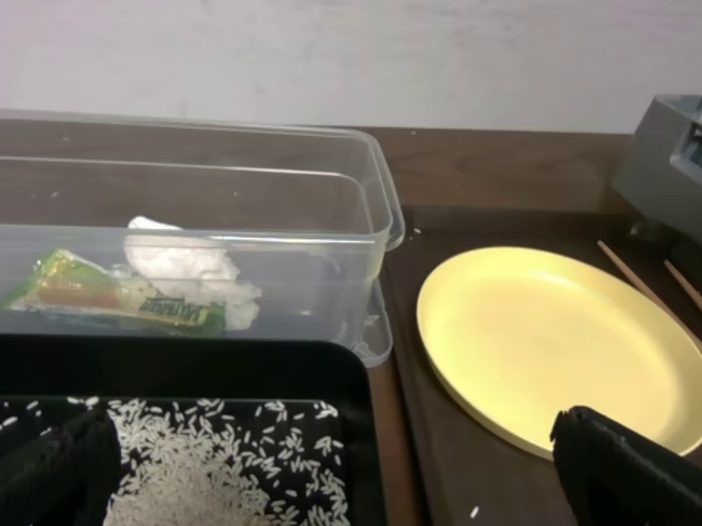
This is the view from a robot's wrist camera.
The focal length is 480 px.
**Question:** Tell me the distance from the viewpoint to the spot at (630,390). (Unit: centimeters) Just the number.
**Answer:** 31

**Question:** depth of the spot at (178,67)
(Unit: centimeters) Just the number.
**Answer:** 52

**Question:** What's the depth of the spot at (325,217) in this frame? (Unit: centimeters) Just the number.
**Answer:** 37

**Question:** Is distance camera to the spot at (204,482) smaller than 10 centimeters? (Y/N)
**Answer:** N

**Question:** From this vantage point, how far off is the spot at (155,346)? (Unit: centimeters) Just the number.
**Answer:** 24

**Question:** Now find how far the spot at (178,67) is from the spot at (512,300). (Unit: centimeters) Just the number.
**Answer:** 42

